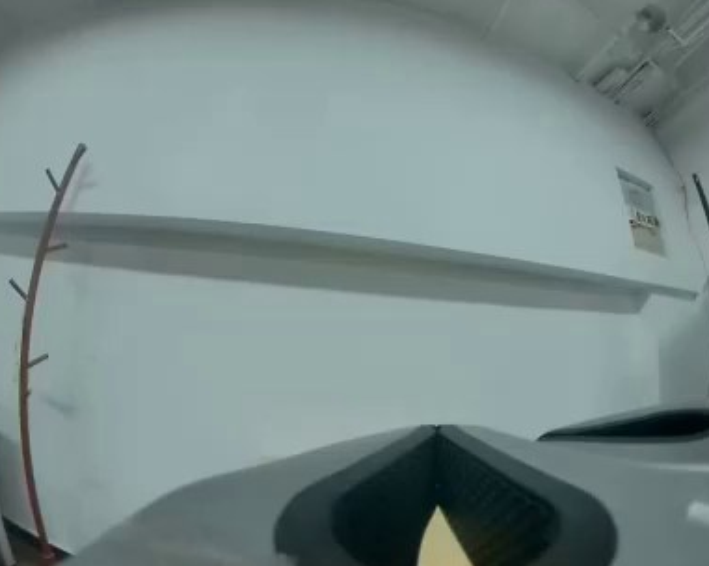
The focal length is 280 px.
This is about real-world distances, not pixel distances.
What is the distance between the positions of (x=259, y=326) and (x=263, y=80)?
0.983 m

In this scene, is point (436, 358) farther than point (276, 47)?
No

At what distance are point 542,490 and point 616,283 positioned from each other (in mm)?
1610

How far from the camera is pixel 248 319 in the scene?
0.967 metres

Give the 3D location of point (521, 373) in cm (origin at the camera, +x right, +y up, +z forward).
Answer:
(66.6, -38.0, 97.9)

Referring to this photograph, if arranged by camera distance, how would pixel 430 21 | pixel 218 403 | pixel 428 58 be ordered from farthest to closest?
pixel 430 21
pixel 428 58
pixel 218 403

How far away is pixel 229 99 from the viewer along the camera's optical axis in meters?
1.004

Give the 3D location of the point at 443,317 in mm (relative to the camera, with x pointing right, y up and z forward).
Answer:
(333, -133, 1016)

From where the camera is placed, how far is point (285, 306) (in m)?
0.987

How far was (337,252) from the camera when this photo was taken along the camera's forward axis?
104.6 cm

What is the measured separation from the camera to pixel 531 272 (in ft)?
3.466

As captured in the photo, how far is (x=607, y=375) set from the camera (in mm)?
994

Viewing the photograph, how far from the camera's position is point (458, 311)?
102.6cm

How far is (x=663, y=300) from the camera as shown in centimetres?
113.5

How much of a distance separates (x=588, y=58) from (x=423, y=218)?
1.868 meters

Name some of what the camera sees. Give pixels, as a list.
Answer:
- table [443, 555]

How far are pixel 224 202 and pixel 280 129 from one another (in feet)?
1.128

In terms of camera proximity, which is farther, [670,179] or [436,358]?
[670,179]
